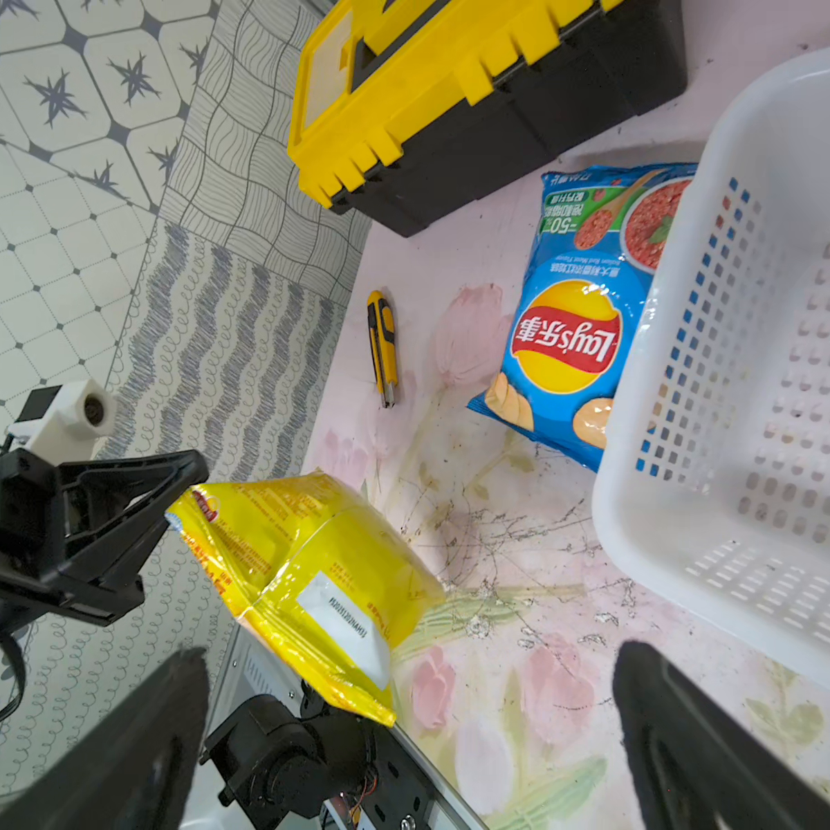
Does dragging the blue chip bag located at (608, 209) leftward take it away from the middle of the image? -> No.
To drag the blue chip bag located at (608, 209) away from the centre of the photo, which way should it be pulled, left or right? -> Right.
